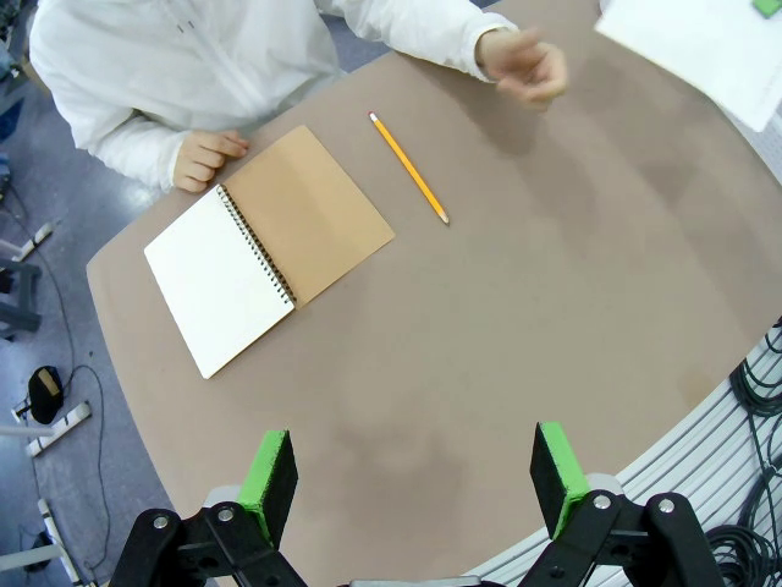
Determine the physical width of the paper located at x=319, y=226. I need it in inches. Round it. -> About 5 in.
If I'm looking through this camera, how far away is the paper located at x=319, y=226? I need it in inches. Round it. -> About 20 in.
Roughly how far is the spiral notebook located at x=270, y=237 from the orange pencil located at x=435, y=204 in the actual scene? I need it in inches. Round it. -> About 8 in.
